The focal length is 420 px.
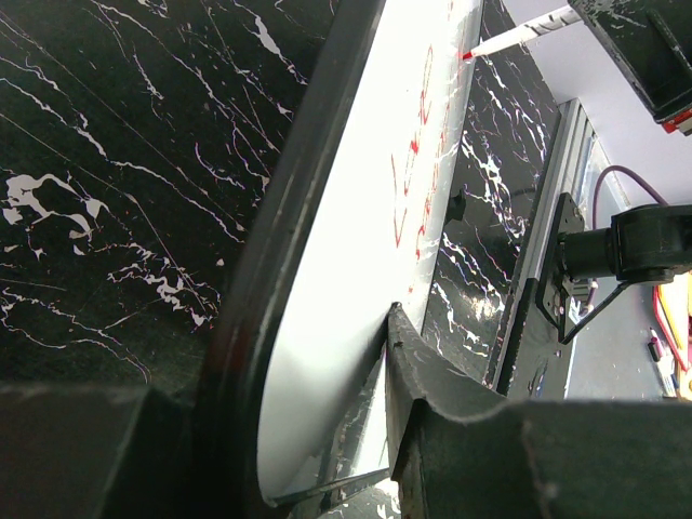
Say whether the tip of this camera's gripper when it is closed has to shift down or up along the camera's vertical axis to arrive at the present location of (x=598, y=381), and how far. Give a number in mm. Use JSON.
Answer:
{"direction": "down", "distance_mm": 152}

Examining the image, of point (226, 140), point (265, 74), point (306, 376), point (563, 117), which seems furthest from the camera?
point (563, 117)

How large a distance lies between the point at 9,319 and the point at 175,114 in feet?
0.46

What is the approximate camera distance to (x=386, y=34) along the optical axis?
0.314ft

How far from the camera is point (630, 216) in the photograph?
1.613ft

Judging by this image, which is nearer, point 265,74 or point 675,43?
point 675,43

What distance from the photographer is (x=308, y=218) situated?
7.4 centimetres

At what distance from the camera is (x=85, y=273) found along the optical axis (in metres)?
0.21

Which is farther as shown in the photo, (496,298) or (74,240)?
(496,298)

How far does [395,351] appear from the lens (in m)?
0.10

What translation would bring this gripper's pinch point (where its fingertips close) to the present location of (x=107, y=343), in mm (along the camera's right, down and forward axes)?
(-121, 21, 64)

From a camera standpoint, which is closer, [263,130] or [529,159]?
[263,130]

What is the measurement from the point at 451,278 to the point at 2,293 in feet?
1.12

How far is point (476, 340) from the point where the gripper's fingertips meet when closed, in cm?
31.3

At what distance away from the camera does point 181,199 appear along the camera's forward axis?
9.74 inches

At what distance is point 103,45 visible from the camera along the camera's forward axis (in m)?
0.23

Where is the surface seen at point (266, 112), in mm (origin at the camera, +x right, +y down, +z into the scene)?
(-57, -105, 294)

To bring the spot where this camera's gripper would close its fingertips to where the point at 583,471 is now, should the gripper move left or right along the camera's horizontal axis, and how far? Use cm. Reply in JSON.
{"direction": "right", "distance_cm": 1.9}

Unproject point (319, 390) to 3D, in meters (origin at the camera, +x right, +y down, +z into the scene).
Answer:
(-0.006, 0.027, 0.089)

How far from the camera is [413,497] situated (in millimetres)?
68

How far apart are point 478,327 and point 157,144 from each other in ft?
1.11

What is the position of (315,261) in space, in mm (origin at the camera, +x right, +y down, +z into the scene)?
(-6, 0, 78)

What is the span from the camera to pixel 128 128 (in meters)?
0.23

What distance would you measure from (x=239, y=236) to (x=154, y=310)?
0.07 m

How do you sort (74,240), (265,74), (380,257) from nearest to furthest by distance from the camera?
(380,257) < (74,240) < (265,74)

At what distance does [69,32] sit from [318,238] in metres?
0.23

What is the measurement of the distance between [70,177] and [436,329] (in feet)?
0.99
